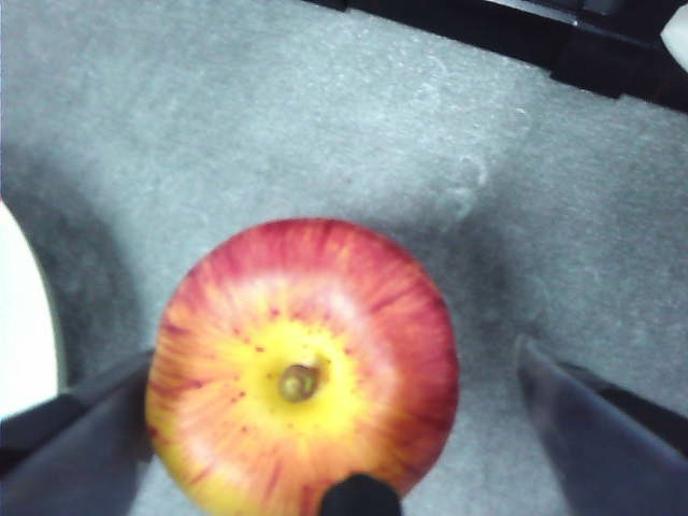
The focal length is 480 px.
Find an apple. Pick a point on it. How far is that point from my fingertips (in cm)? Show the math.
Where the fingertips would meet: at (352, 350), depth ≈ 13.4 cm
Apple: at (302, 371), depth ≈ 9.4 cm
Ahead = object depth - fingertip depth = 9.4 - 13.4 = -4.0 cm
Right of the fingertips ≈ -1.0 cm
Down from the fingertips ≈ -0.4 cm
Total distance = √(ahead² + right² + down²) = √((-4.0)² + (-1.0)² + (-0.4)²) = 4.1 cm
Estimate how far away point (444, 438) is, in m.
0.095
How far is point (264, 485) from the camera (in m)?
0.088
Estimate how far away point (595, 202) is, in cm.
15.5
